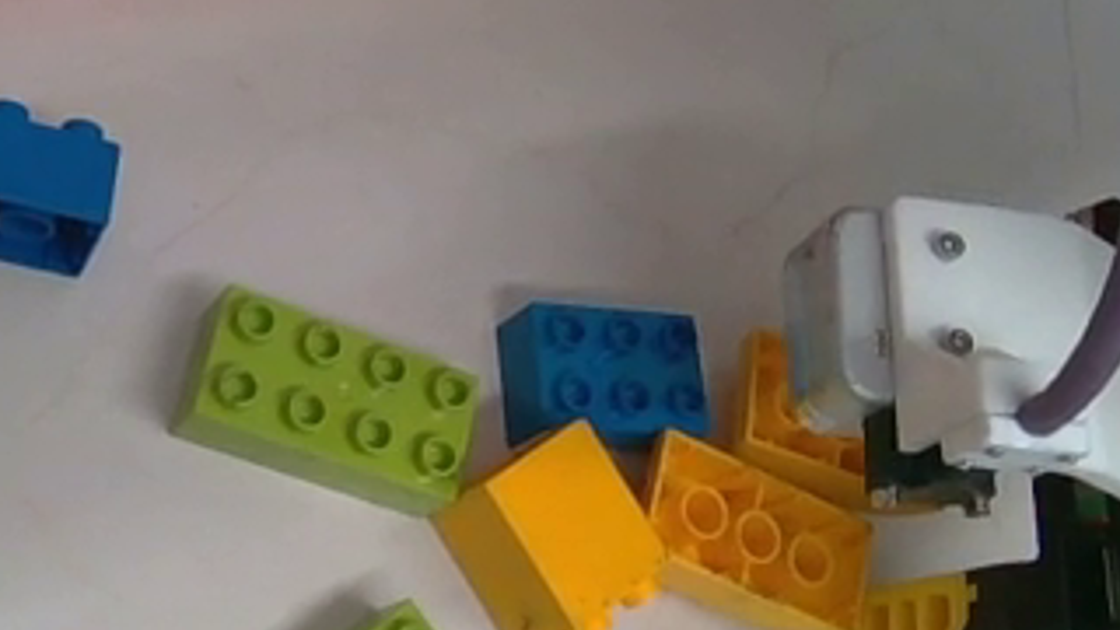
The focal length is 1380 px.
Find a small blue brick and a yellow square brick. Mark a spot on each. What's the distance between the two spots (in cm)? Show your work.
Small blue brick: at (29, 190), depth ≈ 27.9 cm
Yellow square brick: at (547, 533), depth ≈ 30.2 cm
Gap across the image ≈ 13.0 cm
Depth gap = 30.2 - 27.9 = 2.3 cm
Distance = √(gap across the image² + depth gap²) = √(13.0² + 2.3²) = 13.2 cm
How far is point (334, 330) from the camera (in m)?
0.306
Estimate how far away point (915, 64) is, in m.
0.442
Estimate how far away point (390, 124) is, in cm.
35.6
